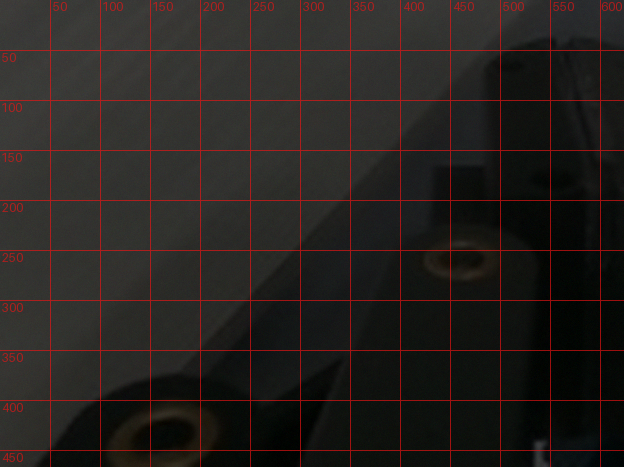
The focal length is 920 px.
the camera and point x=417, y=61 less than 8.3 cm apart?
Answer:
No
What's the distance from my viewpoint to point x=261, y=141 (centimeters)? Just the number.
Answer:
16.0
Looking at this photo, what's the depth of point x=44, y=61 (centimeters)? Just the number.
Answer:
17.2
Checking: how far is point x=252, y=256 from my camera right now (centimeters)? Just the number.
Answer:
15.5
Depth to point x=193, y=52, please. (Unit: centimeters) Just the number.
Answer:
16.7
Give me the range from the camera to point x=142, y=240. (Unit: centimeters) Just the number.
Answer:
15.9
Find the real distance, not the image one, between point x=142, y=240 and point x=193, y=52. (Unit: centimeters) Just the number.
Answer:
3.4
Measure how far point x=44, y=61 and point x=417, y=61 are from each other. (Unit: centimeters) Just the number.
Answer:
6.6
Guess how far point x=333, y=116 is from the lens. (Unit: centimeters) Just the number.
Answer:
15.9
